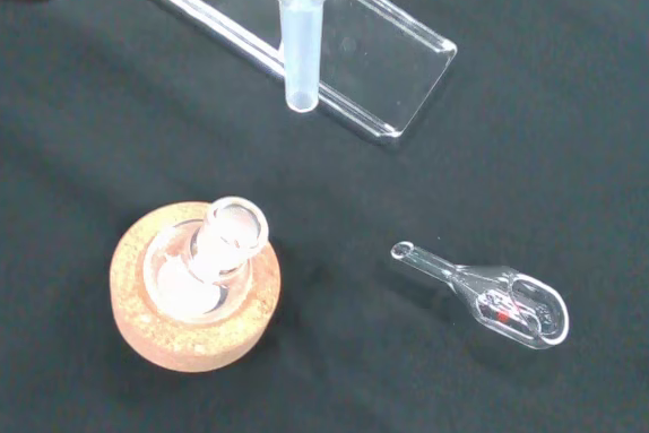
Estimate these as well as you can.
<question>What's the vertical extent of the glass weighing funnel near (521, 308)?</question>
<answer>It's 0.8 inches tall.</answer>
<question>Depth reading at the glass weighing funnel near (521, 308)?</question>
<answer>Around 15.4 inches.</answer>
